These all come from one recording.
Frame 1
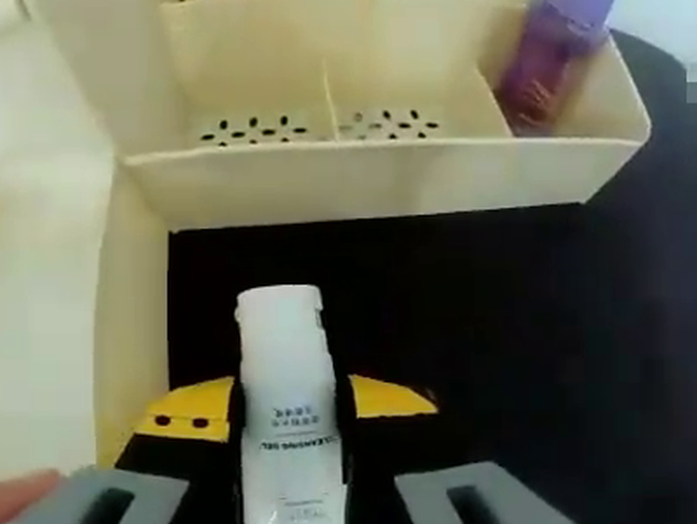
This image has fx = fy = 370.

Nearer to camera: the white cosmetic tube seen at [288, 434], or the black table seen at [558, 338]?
white cosmetic tube
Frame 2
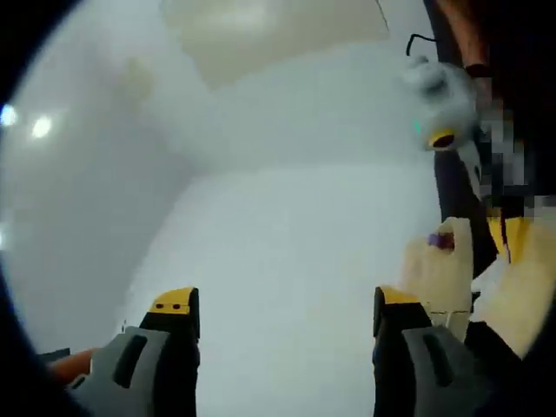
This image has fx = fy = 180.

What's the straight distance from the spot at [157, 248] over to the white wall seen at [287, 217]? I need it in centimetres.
102.8
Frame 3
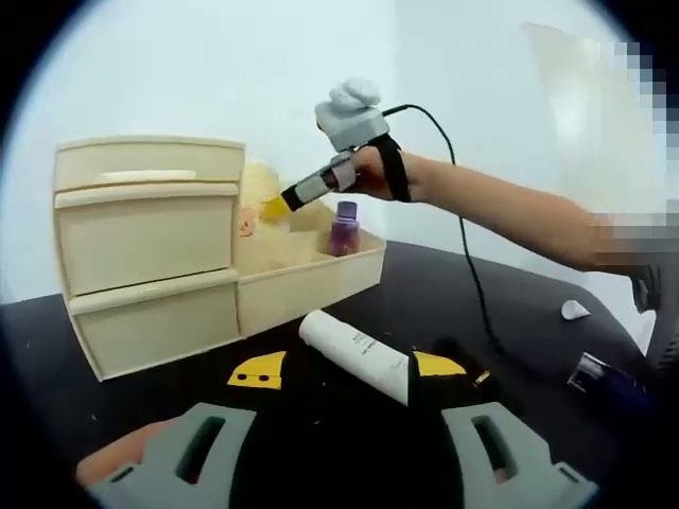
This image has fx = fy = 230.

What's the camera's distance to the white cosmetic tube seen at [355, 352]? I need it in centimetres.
13.6
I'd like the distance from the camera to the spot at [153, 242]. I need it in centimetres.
9.5
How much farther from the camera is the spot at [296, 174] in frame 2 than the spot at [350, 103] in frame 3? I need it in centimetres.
74.1
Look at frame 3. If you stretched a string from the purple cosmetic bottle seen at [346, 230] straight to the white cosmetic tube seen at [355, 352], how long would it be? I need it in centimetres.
17.9
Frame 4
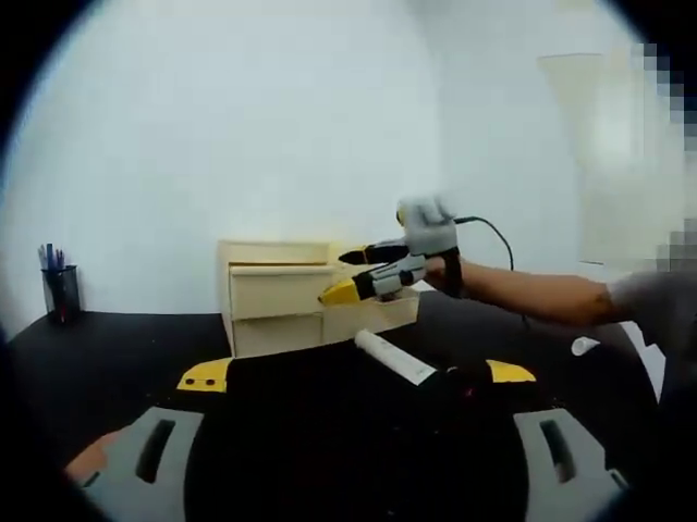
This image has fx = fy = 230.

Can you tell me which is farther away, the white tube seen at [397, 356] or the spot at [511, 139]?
spot at [511, 139]
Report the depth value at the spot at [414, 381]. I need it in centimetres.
22.3
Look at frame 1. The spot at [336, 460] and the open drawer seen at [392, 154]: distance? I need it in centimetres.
9.6
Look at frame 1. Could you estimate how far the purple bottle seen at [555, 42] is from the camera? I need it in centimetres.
10.9
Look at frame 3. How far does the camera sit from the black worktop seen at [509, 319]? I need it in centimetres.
21.4
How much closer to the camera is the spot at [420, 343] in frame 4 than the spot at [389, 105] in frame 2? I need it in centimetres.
13.7
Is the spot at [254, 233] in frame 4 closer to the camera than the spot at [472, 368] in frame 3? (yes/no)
No
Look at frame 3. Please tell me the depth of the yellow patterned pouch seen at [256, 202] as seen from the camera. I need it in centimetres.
27.0
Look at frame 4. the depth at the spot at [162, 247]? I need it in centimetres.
32.7
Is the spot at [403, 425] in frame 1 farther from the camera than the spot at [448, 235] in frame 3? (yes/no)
No
